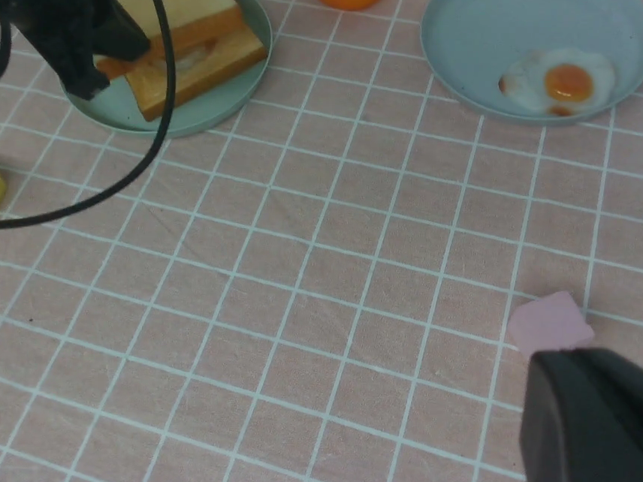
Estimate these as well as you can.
Operator: Tell me how wide the fried egg is.
Options: 14.6 centimetres | 8.9 centimetres
Robot: 8.9 centimetres
Operator: Pick the farther one: the grey dish near (x=525, y=4) or the pink cube.
Options: the pink cube | the grey dish
Robot: the grey dish
Operator: From the camera, how far is the fried egg?
Options: 54.2 centimetres | 240.1 centimetres | 114.1 centimetres
Robot: 54.2 centimetres
